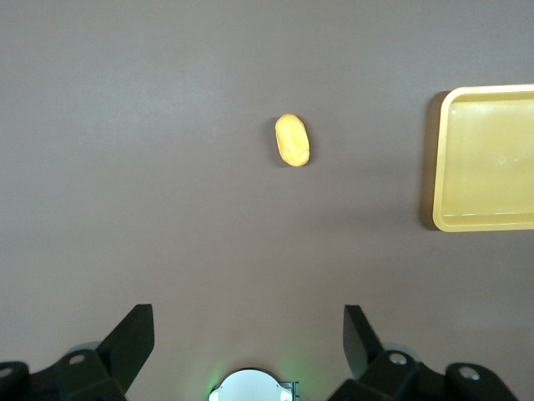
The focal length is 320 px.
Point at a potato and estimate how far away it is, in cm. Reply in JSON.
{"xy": [292, 139], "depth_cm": 53.9}
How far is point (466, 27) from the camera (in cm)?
54.5
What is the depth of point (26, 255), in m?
0.663
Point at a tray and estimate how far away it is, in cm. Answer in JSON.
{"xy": [488, 159], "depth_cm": 59.4}
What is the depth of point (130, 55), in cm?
56.8
